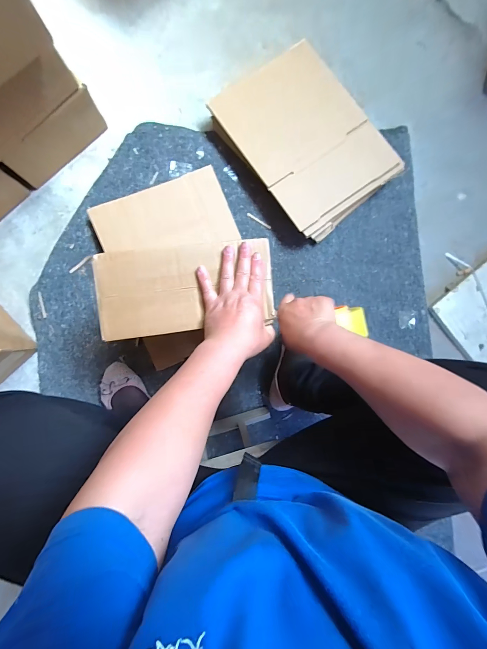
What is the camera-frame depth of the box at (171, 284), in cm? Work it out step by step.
Edges: (97, 298), (272, 282)
Real size across the view ≈ 26.0 cm
Size in pixels = √((272 − 97)² + (298 − 282)²) = 176 px
Focal length ≈ 290 px
Depth = focal length × real size / size in pixels = 290 × 26.0 / 176 = 42.8 cm
